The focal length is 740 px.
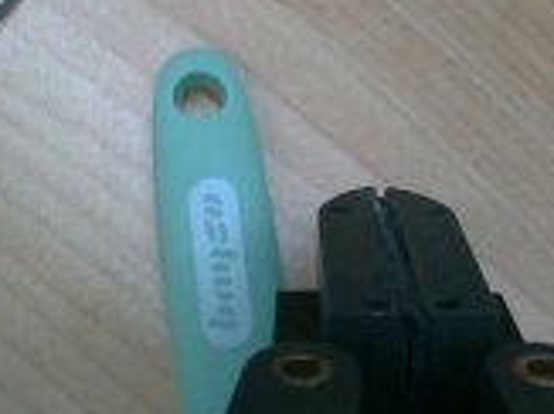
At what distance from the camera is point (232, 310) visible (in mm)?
106

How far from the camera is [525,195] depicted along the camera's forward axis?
0.122 meters

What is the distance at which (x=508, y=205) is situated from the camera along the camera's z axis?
0.121m

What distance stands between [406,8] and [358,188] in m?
0.034

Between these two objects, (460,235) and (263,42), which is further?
(263,42)

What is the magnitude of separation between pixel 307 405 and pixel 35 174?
0.070m

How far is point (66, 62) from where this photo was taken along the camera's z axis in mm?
122

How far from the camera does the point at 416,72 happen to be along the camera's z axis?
4.94 inches

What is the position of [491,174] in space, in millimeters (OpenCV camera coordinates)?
(36, -5, 122)

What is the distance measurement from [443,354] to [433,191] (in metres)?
0.050

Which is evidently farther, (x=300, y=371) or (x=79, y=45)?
(x=79, y=45)

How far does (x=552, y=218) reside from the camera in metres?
0.121

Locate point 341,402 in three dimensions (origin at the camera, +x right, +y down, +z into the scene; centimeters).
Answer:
(0.6, 1.7, 6.5)

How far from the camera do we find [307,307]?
0.100 metres

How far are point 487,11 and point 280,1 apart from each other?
0.037 meters

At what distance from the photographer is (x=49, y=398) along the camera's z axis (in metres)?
0.109

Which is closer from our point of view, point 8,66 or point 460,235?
point 460,235

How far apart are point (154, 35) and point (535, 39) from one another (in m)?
0.066

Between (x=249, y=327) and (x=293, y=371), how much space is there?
0.112 feet

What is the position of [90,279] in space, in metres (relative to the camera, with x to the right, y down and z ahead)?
(-0.028, 0.011, 0.114)

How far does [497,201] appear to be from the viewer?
0.121 meters
